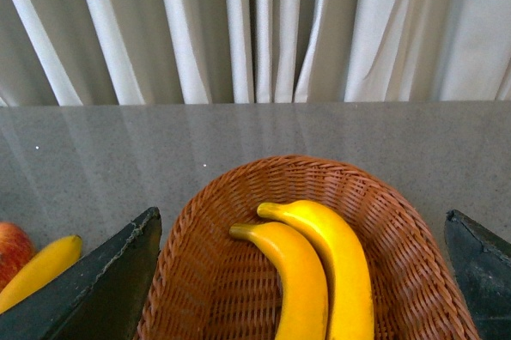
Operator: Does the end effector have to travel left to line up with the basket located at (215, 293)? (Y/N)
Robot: Y
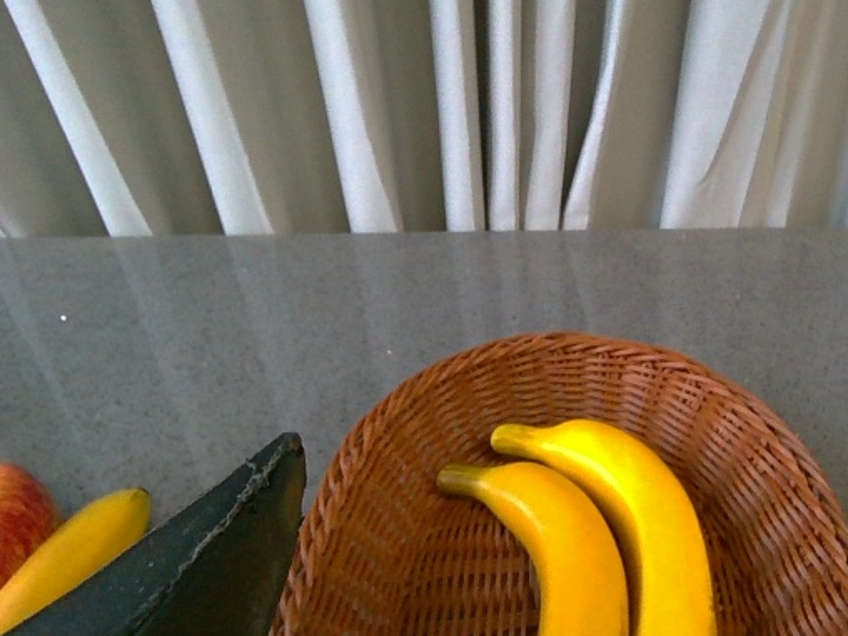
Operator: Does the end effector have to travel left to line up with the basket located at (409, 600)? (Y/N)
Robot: Y
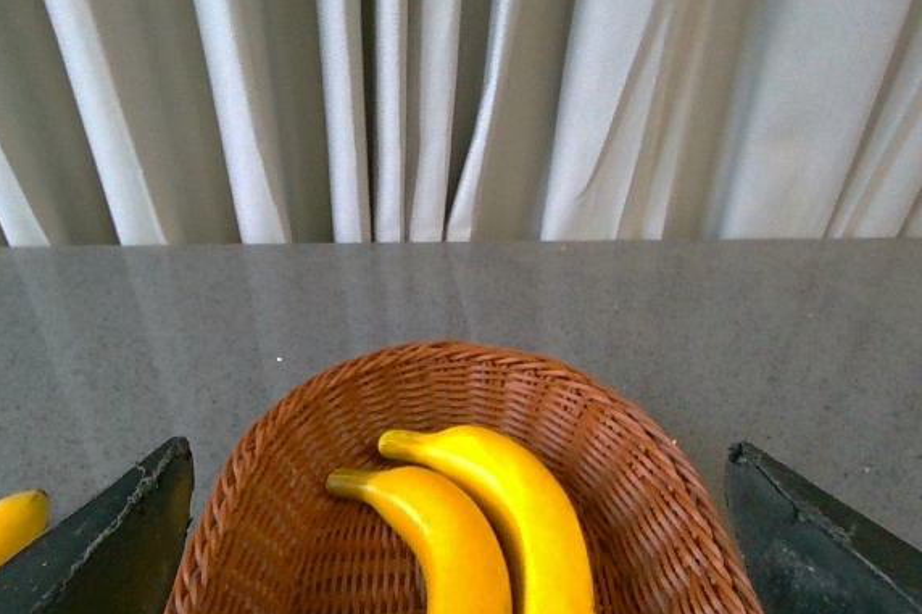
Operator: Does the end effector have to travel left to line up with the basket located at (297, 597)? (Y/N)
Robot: Y
